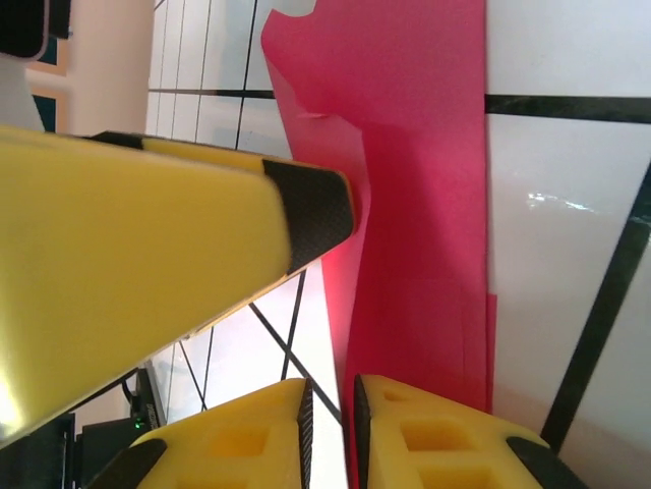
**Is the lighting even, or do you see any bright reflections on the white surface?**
There are bright reflections

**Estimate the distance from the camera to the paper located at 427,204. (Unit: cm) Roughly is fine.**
10cm.

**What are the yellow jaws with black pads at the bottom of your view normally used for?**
They are used for gripping and holding objects.

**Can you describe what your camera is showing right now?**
Yellow gripper parts with black tips are close to red paper-like sheets lying on a glossy white surface with black lines.

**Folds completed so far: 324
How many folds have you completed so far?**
324 folds

